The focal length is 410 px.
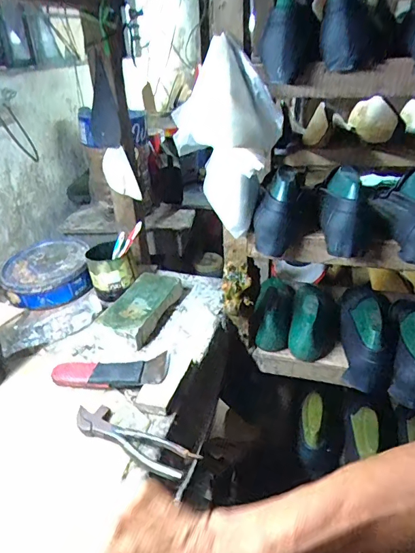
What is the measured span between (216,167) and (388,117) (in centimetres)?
54.1

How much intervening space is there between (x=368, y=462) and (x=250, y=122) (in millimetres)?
454

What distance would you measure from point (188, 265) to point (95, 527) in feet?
2.831

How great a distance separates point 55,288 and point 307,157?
1.936 feet

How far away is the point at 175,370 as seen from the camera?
62.5cm

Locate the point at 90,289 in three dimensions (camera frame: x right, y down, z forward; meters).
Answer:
(-0.240, 0.027, 0.844)

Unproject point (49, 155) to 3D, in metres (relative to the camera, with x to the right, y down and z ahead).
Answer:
(-0.452, -0.347, 1.179)

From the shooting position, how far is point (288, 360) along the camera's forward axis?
79.1 centimetres

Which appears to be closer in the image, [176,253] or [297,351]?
[297,351]

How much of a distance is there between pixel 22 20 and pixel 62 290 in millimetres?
810

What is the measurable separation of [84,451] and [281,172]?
1.626 feet

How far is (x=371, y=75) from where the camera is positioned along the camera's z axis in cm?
51.5

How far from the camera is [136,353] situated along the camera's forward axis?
683mm

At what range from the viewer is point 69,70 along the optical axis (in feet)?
4.147

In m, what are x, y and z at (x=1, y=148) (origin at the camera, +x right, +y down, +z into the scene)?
(-0.513, -0.319, 1.025)

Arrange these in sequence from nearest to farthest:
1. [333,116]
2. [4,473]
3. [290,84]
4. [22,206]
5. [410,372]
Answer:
[4,473], [290,84], [410,372], [333,116], [22,206]

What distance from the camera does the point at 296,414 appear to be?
41.49 inches

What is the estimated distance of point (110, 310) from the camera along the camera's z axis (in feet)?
2.413

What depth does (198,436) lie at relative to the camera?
61.6 centimetres

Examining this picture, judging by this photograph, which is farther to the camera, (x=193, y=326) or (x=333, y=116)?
(x=333, y=116)

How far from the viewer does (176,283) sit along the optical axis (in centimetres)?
79.8

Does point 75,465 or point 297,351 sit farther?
point 297,351

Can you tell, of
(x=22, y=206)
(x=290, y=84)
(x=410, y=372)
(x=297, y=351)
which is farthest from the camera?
(x=22, y=206)
